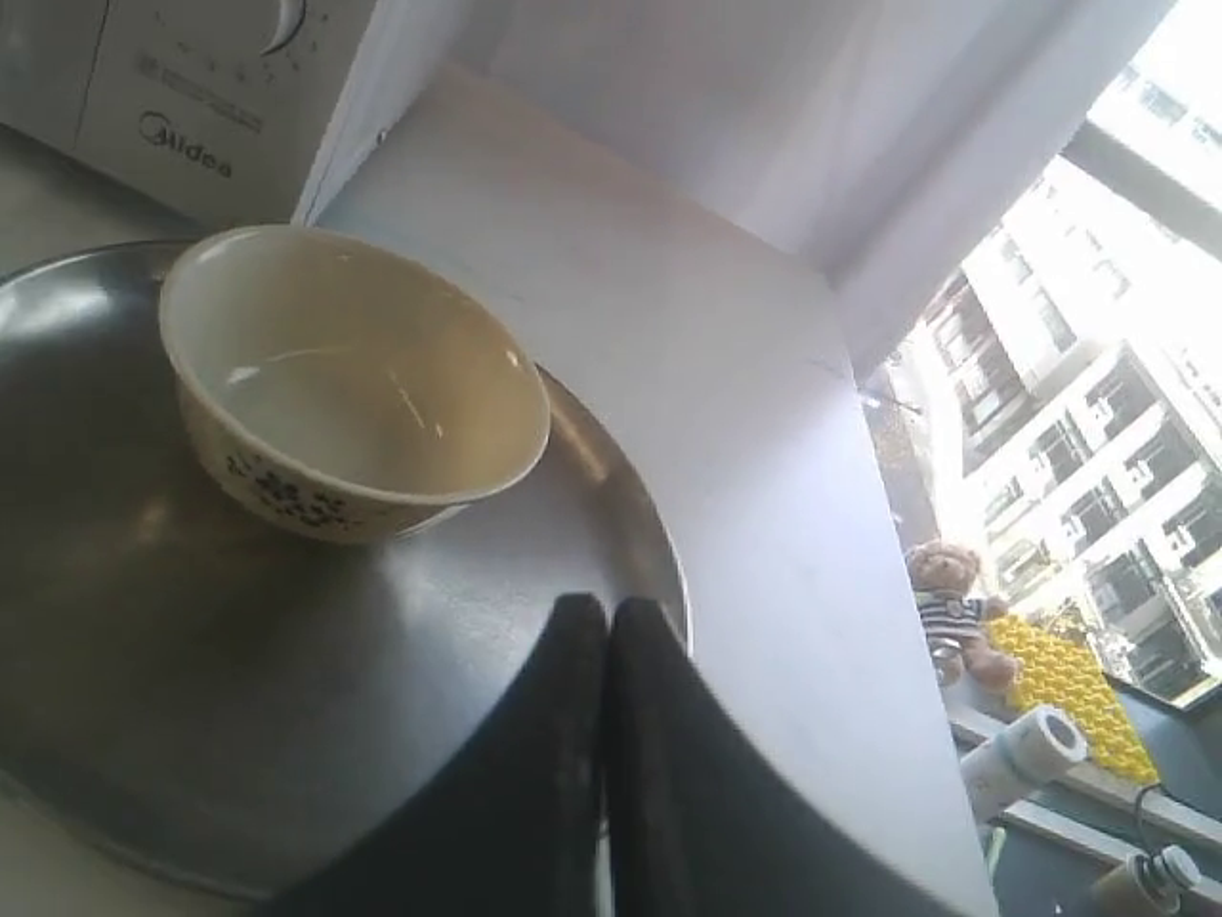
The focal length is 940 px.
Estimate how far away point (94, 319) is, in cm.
32.5
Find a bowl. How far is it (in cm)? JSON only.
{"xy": [358, 400], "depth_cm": 37.0}
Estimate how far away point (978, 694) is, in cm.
162.2
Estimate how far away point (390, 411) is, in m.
0.371
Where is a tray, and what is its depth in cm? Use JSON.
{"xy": [231, 688], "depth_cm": 26.6}
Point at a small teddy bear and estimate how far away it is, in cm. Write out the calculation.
Pixel: (944, 572)
Endpoints: (945, 544), (985, 689)
Apparent size = √((985 - 945)² + (689 - 544)²) = 150 px
Actual size ≈ 27.9 cm
Distance = focal length × actual size / apparent size = 940 × 27.9 / 150 = 174.8 cm
